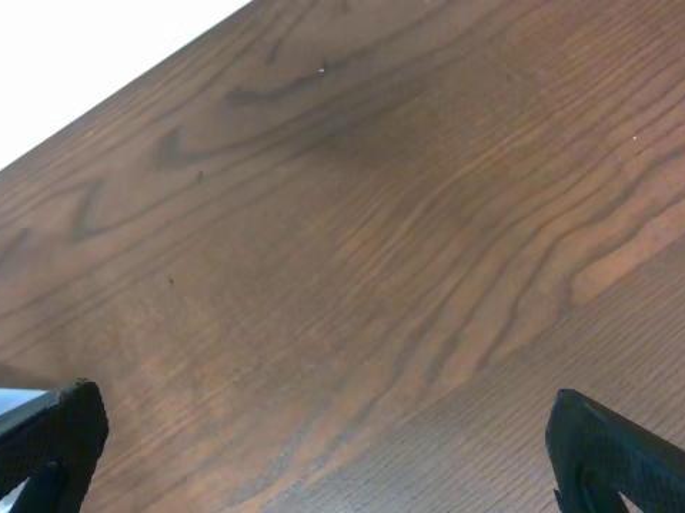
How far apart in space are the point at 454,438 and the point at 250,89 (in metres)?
0.306

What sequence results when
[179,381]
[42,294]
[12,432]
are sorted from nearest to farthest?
[12,432] < [179,381] < [42,294]

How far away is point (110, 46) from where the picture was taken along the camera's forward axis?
1.286 ft

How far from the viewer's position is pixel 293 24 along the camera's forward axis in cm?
38.6

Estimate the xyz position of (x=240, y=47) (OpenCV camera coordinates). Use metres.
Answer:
(-0.087, -0.178, 0.387)

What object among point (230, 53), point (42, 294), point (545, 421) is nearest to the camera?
point (545, 421)

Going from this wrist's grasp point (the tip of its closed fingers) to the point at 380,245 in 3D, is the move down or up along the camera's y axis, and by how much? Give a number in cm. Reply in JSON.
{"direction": "up", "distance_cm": 4.2}

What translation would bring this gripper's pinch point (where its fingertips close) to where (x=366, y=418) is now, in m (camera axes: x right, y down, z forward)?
(0.021, 0.075, 0.220)

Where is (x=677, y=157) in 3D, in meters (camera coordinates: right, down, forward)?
(0.231, -0.069, 0.329)

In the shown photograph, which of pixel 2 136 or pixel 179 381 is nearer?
pixel 179 381

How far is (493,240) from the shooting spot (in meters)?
0.330

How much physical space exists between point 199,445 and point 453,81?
1.079ft

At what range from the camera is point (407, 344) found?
322mm

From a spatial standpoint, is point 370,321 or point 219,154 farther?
point 219,154

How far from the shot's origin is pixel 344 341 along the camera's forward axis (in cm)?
32.7

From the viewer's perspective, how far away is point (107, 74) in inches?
15.45

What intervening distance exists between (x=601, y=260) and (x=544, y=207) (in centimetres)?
5.1

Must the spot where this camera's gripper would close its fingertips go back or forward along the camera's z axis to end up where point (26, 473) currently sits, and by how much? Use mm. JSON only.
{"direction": "back", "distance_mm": 25}

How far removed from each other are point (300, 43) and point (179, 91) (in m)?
0.110

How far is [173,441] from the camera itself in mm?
325

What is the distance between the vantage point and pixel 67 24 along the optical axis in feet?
1.287

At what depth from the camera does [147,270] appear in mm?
354

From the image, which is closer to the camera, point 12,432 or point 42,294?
point 12,432

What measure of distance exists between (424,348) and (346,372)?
0.056 m

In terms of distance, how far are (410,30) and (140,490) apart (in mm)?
404

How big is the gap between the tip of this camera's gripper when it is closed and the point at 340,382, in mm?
233

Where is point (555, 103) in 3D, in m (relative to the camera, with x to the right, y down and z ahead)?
(0.157, -0.113, 0.346)
